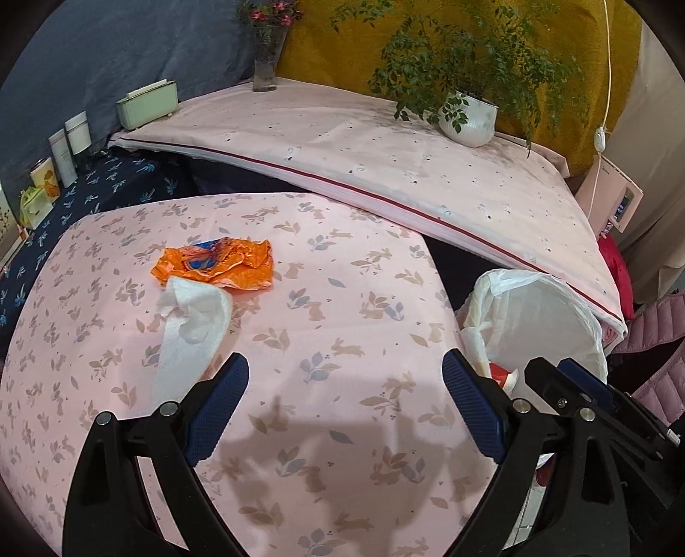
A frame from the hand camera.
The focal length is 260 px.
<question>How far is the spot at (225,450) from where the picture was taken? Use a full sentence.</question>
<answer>Along the camera's viewing axis, the spot at (225,450) is 158 mm out.</answer>
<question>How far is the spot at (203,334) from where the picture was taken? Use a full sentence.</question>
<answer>Along the camera's viewing axis, the spot at (203,334) is 212 mm out.</answer>
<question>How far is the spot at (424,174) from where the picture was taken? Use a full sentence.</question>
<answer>Along the camera's viewing axis, the spot at (424,174) is 400 mm out.</answer>
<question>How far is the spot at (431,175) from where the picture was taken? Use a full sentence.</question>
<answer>Along the camera's viewing axis, the spot at (431,175) is 404 mm out.</answer>
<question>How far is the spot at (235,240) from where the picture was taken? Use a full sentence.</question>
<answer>Along the camera's viewing axis, the spot at (235,240) is 260 mm out.</answer>
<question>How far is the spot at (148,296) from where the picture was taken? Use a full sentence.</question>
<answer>Along the camera's viewing axis, the spot at (148,296) is 236 mm out.</answer>
